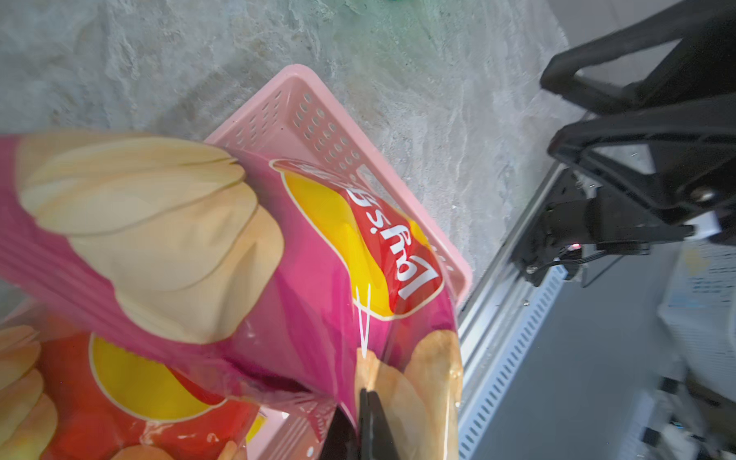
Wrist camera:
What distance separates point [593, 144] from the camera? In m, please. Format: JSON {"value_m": 0.132}
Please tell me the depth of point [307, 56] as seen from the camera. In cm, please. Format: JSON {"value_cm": 31.4}
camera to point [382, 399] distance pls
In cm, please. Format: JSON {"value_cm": 8.8}
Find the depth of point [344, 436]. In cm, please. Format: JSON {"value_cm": 6.7}
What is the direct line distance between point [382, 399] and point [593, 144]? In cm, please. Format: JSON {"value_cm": 14.1}
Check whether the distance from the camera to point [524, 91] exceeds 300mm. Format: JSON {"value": true}
